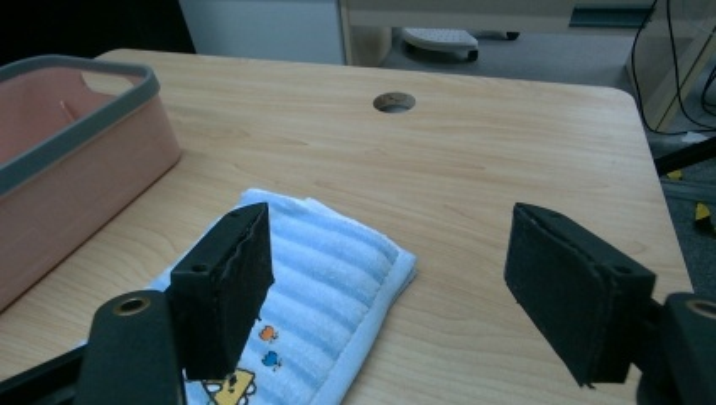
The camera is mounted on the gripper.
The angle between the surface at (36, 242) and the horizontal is 83 deg.
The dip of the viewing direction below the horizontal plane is 43 deg.
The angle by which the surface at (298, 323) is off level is 3 deg.
